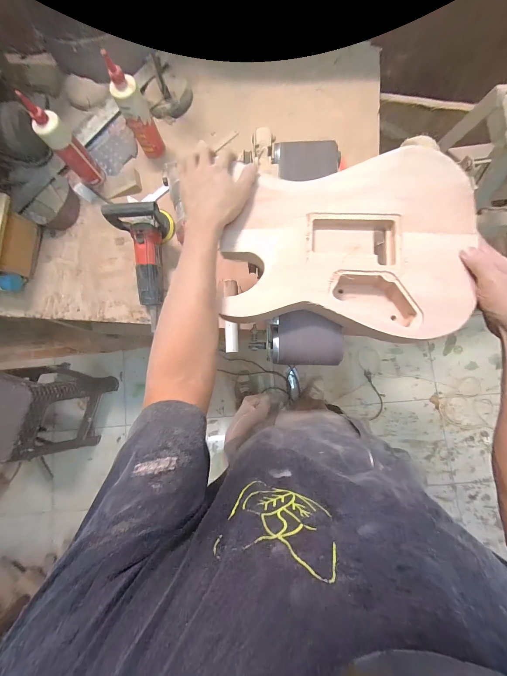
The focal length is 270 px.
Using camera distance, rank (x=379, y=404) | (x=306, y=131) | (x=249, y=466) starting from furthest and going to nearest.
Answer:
1. (x=379, y=404)
2. (x=306, y=131)
3. (x=249, y=466)

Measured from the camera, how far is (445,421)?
4.284 ft

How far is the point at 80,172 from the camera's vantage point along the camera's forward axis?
2.419 feet

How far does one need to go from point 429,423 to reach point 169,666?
59.83 inches

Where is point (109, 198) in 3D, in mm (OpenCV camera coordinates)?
(-424, -412, 783)

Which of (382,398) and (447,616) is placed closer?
(447,616)

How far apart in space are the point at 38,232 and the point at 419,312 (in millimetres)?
979

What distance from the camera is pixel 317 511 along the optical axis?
0.24 meters

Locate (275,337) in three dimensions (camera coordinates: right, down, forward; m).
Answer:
(0.036, 0.000, 0.429)

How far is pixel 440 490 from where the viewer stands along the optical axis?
1275 millimetres

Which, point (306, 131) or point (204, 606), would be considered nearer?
point (204, 606)

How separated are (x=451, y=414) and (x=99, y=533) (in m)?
1.57

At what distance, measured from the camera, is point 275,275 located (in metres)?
0.40

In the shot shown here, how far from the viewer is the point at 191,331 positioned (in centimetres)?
32.7

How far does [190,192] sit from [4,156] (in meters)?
0.74

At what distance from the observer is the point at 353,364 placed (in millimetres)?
1339

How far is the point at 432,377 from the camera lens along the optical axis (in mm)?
1336

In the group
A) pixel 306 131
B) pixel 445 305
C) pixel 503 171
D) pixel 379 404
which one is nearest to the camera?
pixel 445 305

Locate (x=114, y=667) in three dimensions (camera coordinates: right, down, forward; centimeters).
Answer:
(-6.7, 15.8, 12.7)

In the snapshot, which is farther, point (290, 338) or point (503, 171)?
point (503, 171)

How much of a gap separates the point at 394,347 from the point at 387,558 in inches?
52.50

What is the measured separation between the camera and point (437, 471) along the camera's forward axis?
1.29 m

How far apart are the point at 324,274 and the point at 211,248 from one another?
0.17 metres
